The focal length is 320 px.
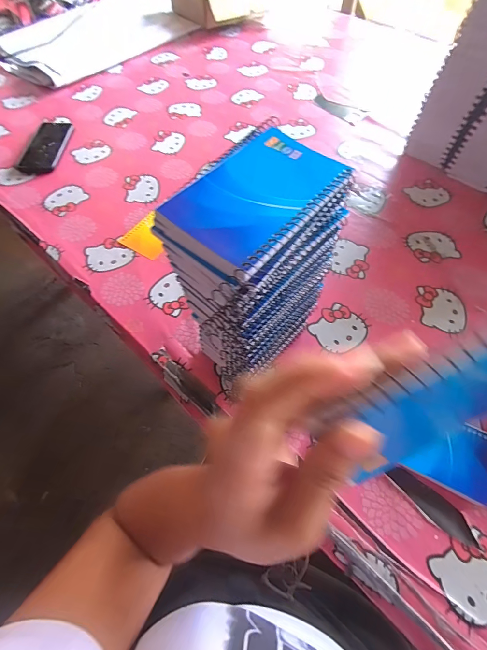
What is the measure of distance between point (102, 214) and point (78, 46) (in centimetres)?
69.4

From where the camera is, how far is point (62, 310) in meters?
1.481

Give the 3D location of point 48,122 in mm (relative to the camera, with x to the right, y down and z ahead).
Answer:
(-452, -468, 735)

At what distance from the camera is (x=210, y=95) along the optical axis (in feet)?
2.659

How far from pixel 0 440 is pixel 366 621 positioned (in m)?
1.387

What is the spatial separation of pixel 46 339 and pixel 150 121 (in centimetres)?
108.6

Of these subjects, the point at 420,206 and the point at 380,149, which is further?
the point at 380,149

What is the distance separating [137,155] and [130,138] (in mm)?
66

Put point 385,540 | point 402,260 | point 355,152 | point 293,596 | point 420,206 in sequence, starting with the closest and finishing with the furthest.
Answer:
point 385,540 → point 293,596 → point 402,260 → point 420,206 → point 355,152

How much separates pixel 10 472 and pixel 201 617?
142.3 centimetres

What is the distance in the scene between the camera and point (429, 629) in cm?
30.6

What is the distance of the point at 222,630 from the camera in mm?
205

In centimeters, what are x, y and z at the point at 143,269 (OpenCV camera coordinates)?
(-16.5, -9.0, 52.2)

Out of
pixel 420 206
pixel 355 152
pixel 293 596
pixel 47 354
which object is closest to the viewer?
pixel 293 596

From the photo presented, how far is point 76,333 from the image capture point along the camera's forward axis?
56.99 inches

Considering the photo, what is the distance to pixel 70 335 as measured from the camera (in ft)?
4.729

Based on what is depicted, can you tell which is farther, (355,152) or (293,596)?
(355,152)

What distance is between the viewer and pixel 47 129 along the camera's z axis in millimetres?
712

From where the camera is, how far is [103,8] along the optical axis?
1.025 metres

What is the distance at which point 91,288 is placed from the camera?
0.504 m

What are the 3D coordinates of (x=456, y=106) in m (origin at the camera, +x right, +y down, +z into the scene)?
(0.385, -0.395, 0.579)

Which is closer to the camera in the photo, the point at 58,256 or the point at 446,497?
the point at 446,497

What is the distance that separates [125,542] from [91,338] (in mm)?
1339
